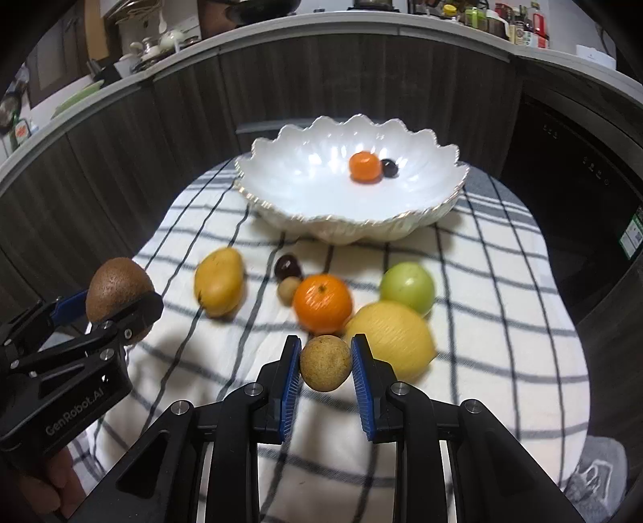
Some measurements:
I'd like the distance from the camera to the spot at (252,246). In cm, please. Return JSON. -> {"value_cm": 27.0}
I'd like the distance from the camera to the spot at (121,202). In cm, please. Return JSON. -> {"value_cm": 67.9}
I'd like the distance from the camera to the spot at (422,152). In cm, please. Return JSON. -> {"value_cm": 31.1}
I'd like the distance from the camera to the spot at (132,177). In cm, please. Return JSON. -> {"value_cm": 70.2}
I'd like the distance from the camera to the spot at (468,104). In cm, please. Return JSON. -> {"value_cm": 53.6}
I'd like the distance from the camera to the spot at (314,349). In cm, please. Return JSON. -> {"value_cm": 10.5}
